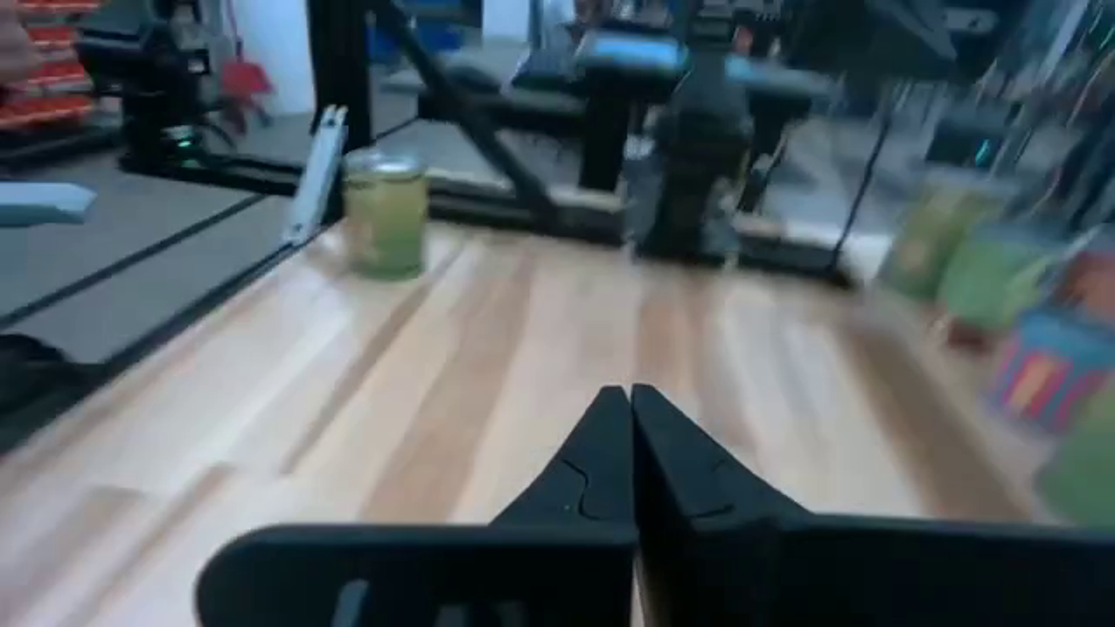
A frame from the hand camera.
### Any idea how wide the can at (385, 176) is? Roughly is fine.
About 3 in.

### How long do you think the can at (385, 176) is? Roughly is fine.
About 4 in.

